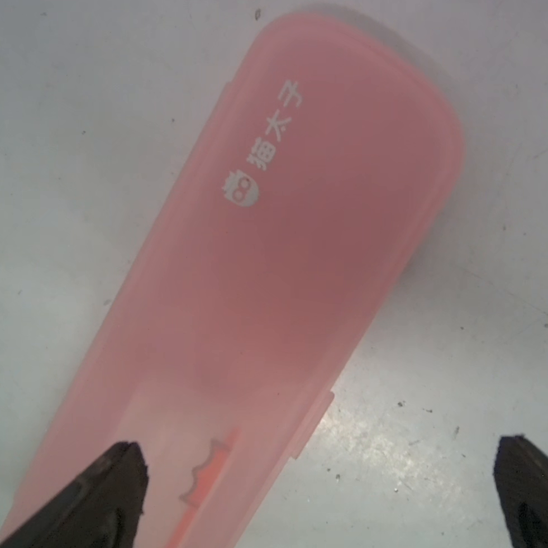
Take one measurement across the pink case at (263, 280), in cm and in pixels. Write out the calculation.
Actual span ≈ 17.8 cm
Endpoints: (144, 509), (385, 47)
Apparent span = √((385 - 144)² + (509 - 47)²) = 521 px
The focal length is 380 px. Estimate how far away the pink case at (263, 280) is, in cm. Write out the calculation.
Depth = focal length · actual span / apparent span = 380 · 17.8 / 521 = 13.0 cm
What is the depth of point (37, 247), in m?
0.130
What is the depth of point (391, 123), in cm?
12.4
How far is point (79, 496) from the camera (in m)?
0.071
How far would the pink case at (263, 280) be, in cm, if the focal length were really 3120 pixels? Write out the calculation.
Depth = focal length · actual span / apparent span = 3120 · 17.8 / 521 = 106.6 cm
